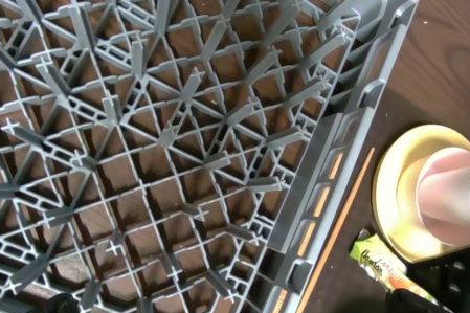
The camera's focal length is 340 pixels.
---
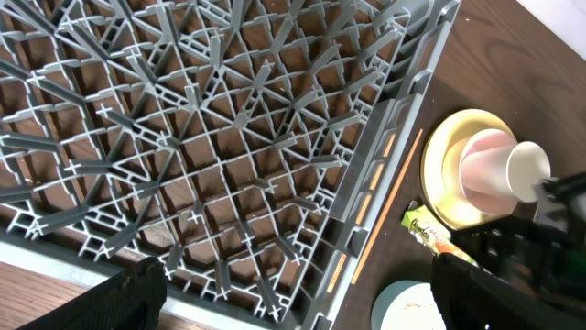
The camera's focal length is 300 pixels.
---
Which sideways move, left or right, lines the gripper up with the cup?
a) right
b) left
a
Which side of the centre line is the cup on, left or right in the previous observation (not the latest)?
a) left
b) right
b
